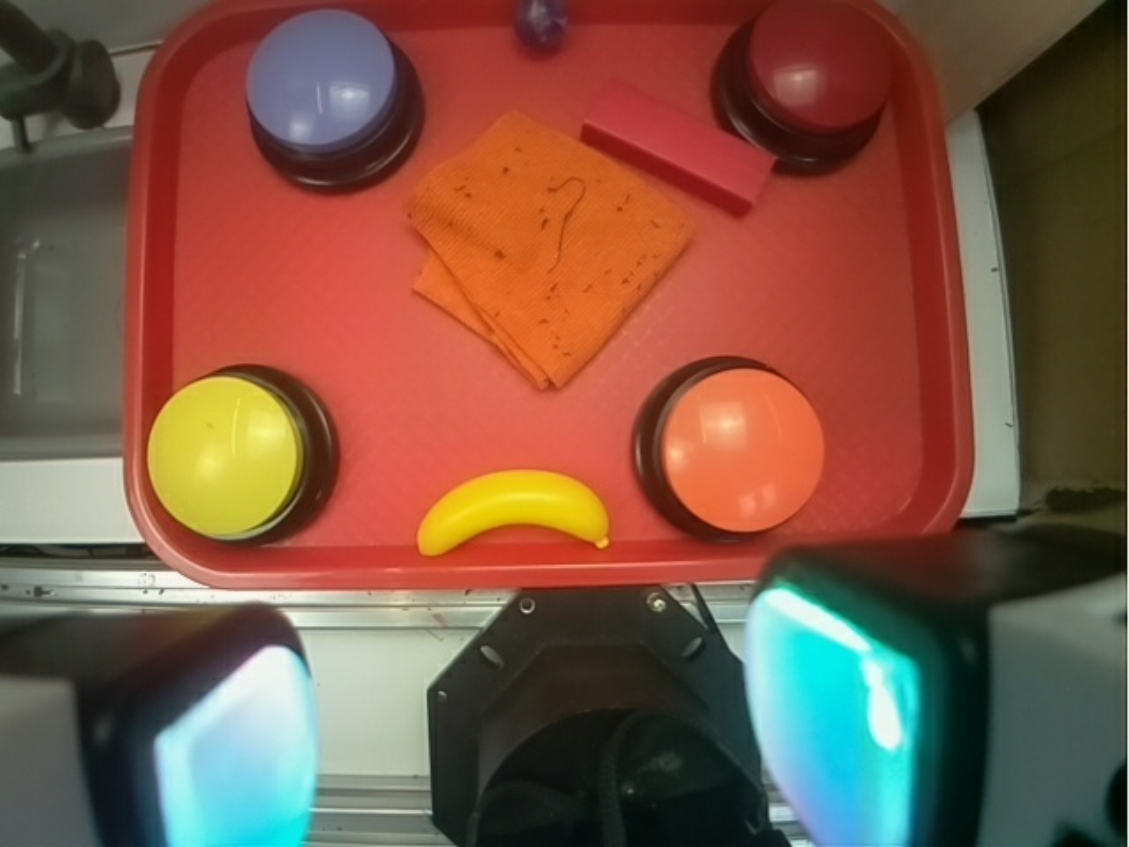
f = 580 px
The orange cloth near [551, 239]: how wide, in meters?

0.110 m.

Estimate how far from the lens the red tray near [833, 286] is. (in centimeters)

28.6 cm.

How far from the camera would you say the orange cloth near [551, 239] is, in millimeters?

270 mm.

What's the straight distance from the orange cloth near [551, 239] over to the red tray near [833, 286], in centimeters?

14.4 cm.

